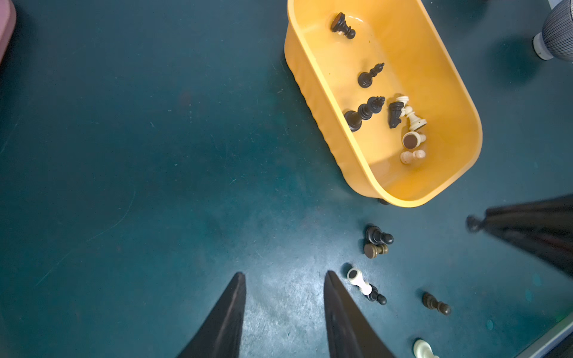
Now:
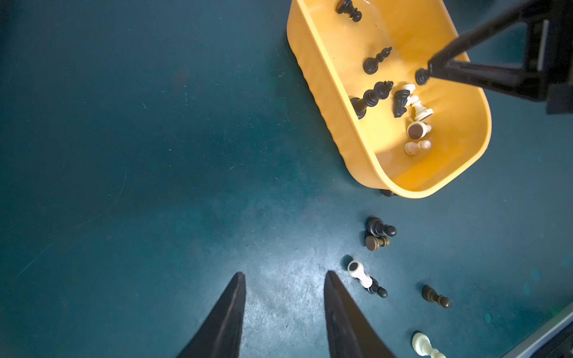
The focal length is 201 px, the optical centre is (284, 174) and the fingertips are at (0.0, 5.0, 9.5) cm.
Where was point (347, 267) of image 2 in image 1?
[347, 275]
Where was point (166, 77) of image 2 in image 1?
[171, 97]
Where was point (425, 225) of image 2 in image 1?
[422, 233]
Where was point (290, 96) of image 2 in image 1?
[288, 111]
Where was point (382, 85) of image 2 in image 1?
[375, 100]
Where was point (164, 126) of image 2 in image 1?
[170, 142]
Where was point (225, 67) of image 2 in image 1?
[226, 85]
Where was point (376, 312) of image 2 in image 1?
[377, 319]
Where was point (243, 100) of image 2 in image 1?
[244, 116]
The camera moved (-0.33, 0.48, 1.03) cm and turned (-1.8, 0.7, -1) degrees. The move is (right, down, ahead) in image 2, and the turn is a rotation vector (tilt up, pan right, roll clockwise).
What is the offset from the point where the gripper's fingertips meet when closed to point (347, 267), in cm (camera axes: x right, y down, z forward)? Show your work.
Match in image 1: (347, 275)
Lens distortion: small
Without the rotation = (347, 275) rotated by (1.8, -0.7, 1) degrees = (342, 268)
Shift in x = 342 - 347 = -5 px, too small to triangulate
Estimated depth ≈ 22.4 cm
Right of the camera ≈ 7.1 cm
Down from the camera ≈ 9.7 cm
Offset = (right, down, depth) - fingertips = (7.1, 9.7, 22.4) - (0.0, 5.0, 9.5) = (7.1, 4.7, 12.9) cm
Between the fingers? no
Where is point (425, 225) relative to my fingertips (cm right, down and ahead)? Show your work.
Match in image 1: (422, 233)
Lens distortion: small
Without the rotation = (422, 233) rotated by (1.8, -0.7, 1) degrees = (416, 228)
Shift in x = 416 - 425 = -9 px, too small to triangulate
Estimated depth ≈ 26.1 cm
Right of the camera ≈ 18.4 cm
Down from the camera ≈ 6.3 cm
Offset = (right, down, depth) - fingertips = (18.4, 6.3, 26.1) - (0.0, 5.0, 9.5) = (18.4, 1.3, 16.6) cm
Between the fingers? no
